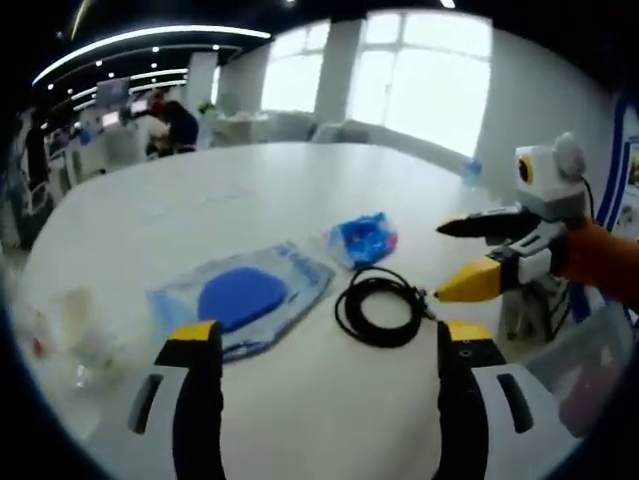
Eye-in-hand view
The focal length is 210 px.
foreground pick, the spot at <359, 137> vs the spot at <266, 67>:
the spot at <359, 137>
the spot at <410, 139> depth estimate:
2.13 m
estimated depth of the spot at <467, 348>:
0.07 m
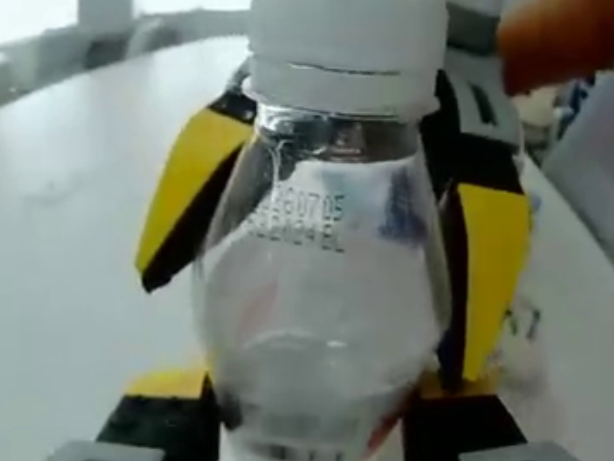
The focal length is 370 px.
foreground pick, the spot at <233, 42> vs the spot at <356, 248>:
the spot at <356, 248>
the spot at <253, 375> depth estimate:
0.07 m
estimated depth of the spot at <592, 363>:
0.18 m
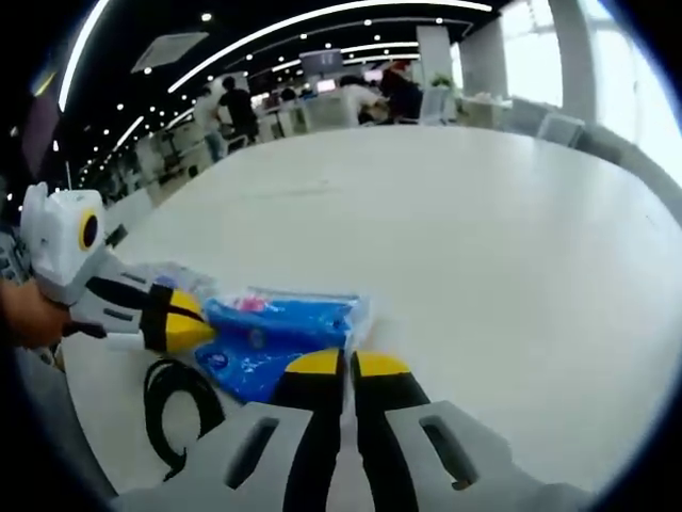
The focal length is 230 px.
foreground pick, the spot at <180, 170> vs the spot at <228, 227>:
the spot at <228, 227>
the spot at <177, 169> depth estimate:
3.92 m
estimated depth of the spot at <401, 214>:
0.29 m
